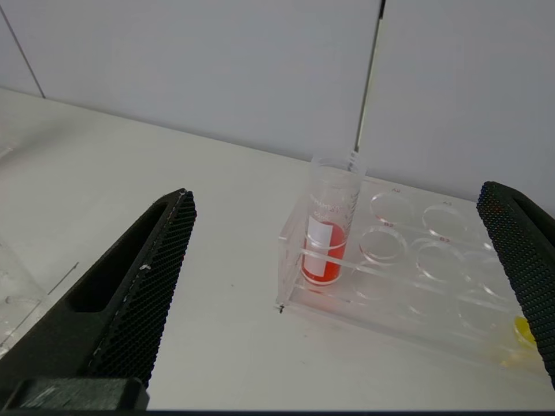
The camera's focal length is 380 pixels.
- Looking at this photo, would you say the spot at (30, 188) is nearer to the camera than the spot at (357, 248)?
- No.
- From the spot at (478, 387), how far is the spot at (83, 77) in centimetres?
- Around 49.6 centimetres.
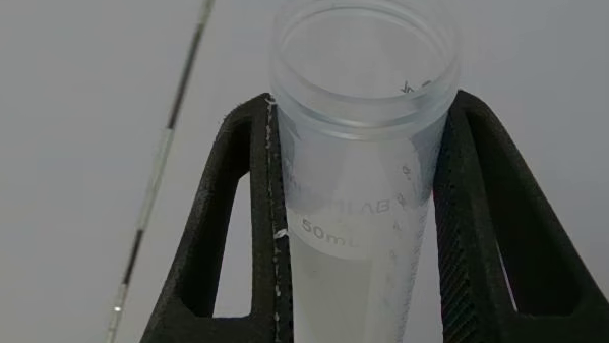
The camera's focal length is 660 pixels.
- From the spot at (368, 333), how far is the spot at (21, 30) in centimetres?
- Around 24.7 centimetres.
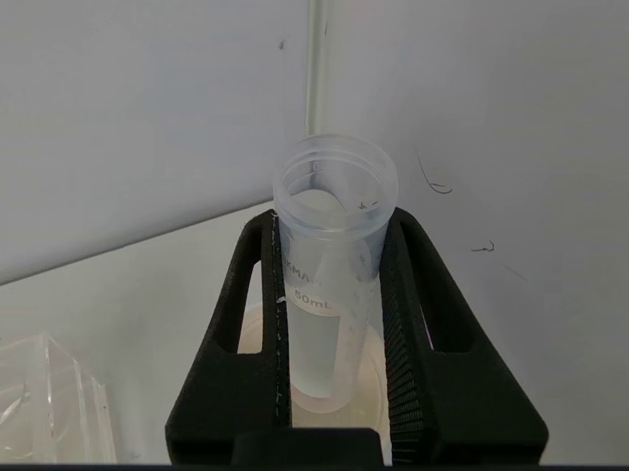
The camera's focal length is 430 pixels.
- From the spot at (453, 99), how far is the spot at (113, 384) in centimetres?
- Around 23.8 centimetres.
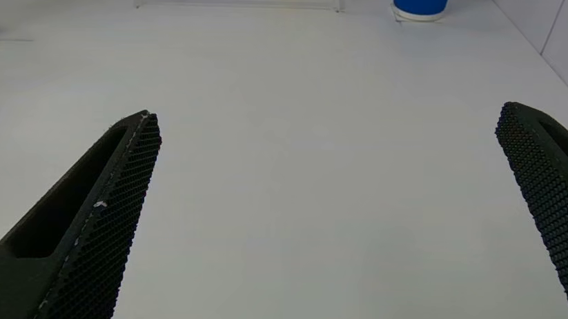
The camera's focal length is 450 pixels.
- From the spot at (355, 123), how far is the spot at (438, 18) in centimetres?
- Around 23.0 centimetres.
